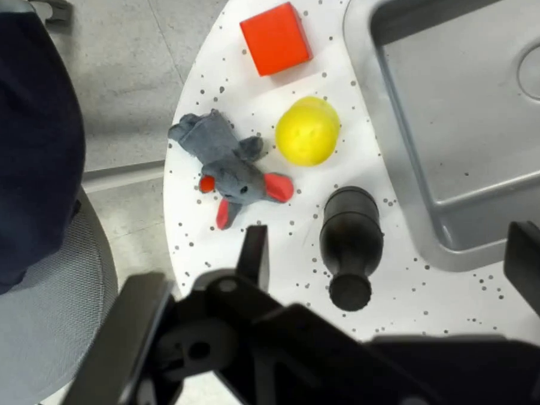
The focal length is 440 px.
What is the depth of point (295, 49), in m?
0.232
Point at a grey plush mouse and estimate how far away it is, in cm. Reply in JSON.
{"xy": [231, 171], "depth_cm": 24.5}
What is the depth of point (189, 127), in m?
0.254
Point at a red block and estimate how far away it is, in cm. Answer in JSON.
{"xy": [275, 39], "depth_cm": 23.1}
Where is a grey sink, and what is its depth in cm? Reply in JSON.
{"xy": [426, 244], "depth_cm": 27.8}
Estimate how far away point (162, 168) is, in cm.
76.3
